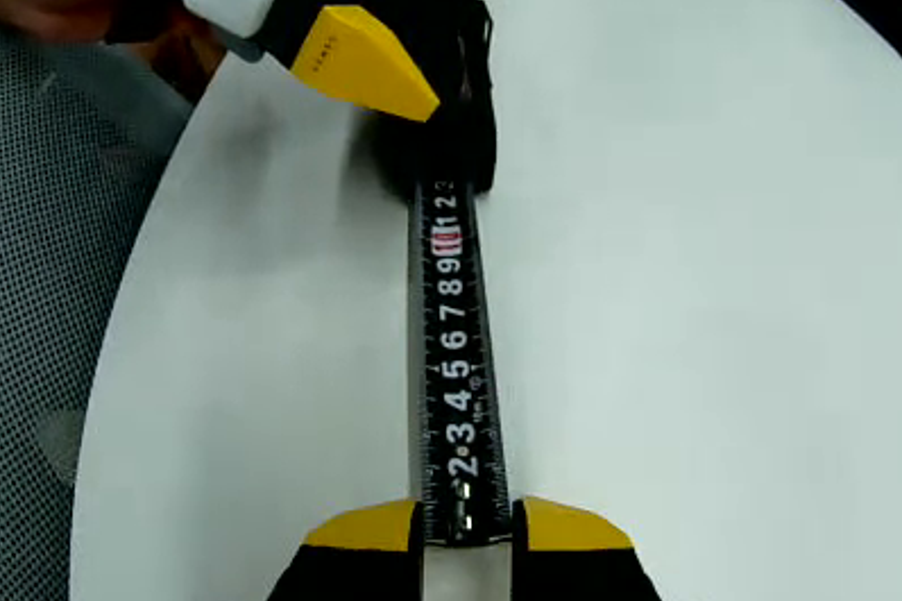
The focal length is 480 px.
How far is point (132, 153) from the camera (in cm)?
25.0
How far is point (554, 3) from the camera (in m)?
0.295
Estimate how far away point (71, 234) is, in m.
0.203
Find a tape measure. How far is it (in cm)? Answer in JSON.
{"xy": [458, 432], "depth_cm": 12.0}
